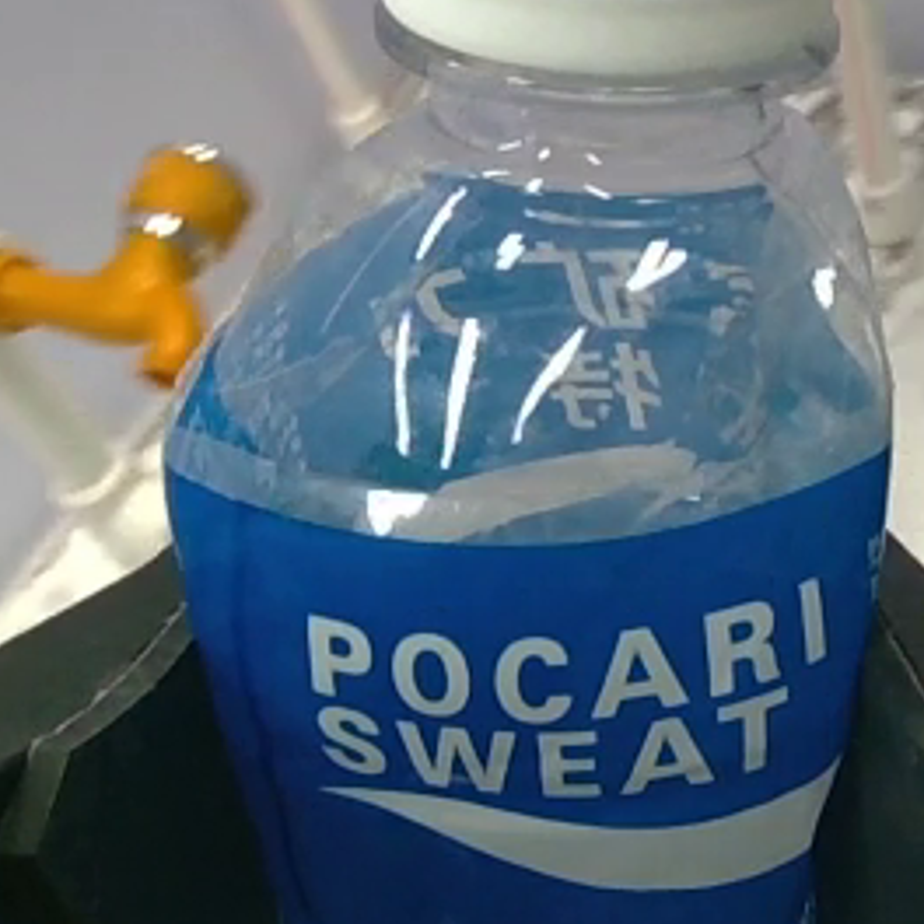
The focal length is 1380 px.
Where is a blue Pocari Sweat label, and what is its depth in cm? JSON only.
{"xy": [540, 768], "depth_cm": 9.1}
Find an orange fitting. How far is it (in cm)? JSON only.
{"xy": [180, 208], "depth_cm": 44.4}
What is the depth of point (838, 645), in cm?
9.6
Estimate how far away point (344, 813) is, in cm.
9.6
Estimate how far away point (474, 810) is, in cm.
9.3
